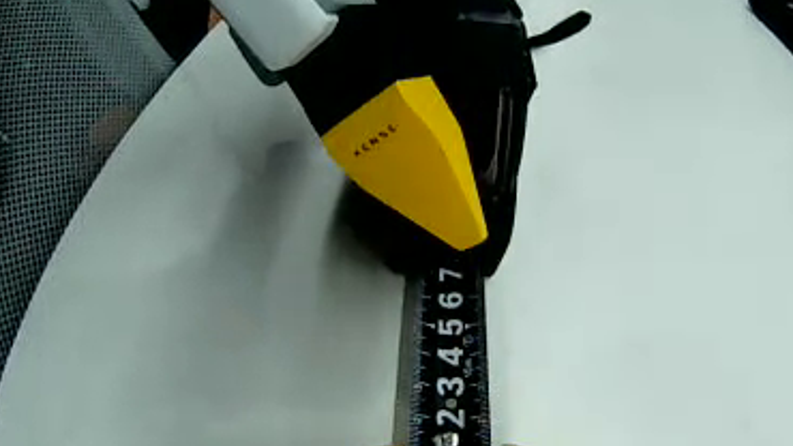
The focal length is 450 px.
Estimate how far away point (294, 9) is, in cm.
9.1
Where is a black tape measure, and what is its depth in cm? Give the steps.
Position in the image: (444, 342)
Edge pixels: (408, 379), (488, 377)
Apparent span = √((488 − 408)² + (379 − 377)²) = 80 px
Physical span ≈ 2.2 cm
Distance from the camera = focal length × physical span / apparent span = 450 × 2.2 / 80 = 12.4 cm
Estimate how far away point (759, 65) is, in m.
0.314
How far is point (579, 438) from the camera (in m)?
0.137
